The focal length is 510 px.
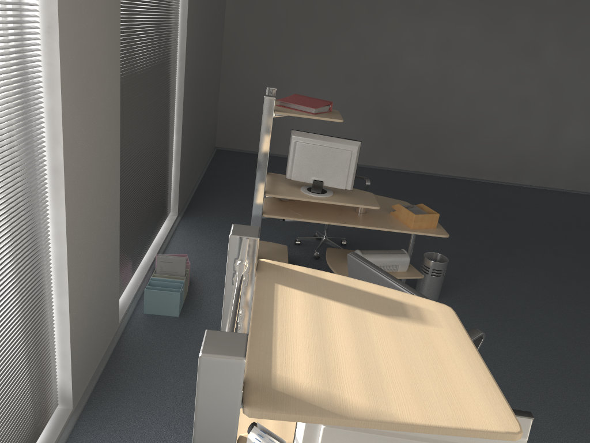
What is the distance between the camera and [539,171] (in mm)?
8392

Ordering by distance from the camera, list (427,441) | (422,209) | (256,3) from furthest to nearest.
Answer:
(256,3)
(422,209)
(427,441)

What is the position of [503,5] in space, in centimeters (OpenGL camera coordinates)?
(304, 314, -744)

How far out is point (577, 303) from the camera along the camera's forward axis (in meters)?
4.68

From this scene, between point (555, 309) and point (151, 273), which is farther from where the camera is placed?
point (555, 309)

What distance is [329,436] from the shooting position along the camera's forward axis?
1.14 meters

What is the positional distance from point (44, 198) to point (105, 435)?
1253 millimetres

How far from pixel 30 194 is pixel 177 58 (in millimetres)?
2956

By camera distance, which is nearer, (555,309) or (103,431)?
(103,431)

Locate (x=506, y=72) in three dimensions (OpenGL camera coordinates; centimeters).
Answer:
(322, 227, -779)

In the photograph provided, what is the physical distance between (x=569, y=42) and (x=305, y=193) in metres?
6.15

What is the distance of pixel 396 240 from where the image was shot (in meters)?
5.52

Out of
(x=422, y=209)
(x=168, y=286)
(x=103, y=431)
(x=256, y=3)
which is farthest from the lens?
(x=256, y=3)

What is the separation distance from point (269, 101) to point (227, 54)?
4630 millimetres

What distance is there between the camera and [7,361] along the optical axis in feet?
6.54

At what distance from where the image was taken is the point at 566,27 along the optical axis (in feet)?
24.9

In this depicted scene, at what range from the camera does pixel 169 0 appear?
162 inches

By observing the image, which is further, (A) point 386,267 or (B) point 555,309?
(B) point 555,309

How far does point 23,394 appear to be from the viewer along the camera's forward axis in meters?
2.17

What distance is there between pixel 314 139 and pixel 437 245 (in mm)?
2456

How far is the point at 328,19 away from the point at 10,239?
21.4ft

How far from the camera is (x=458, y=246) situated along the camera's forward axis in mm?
5586

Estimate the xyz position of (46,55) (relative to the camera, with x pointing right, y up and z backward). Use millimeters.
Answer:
(-974, 651, -2002)
